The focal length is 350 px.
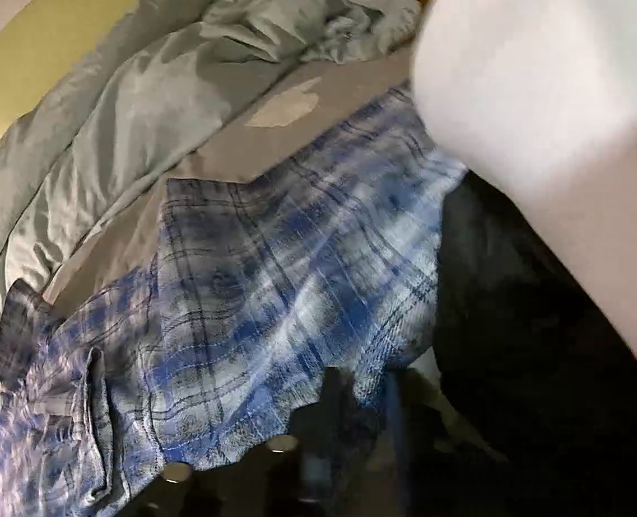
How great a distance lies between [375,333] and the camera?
0.123 meters

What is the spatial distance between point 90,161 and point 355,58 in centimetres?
41.0

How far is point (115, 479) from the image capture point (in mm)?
151

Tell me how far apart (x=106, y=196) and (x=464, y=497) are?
53.2 cm

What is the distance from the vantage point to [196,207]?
226mm

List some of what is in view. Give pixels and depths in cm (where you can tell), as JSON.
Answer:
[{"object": "white sleeve", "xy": [614, 84]}, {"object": "shirt", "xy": [250, 296], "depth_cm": 18.2}]

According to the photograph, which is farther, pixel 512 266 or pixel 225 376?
pixel 225 376

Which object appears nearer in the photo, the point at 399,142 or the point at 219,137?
the point at 399,142

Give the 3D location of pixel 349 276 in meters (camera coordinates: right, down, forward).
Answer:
(0.014, 0.008, 0.152)

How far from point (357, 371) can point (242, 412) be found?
53mm

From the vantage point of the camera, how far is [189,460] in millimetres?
126

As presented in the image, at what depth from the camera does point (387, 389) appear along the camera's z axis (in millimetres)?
103

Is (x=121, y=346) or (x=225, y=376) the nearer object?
(x=225, y=376)

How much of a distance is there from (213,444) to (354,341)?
76 millimetres

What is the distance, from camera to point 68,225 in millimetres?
418

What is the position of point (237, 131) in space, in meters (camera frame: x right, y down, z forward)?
(-0.106, -0.163, 0.416)

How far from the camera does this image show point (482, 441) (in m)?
0.088

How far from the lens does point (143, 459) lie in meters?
0.146
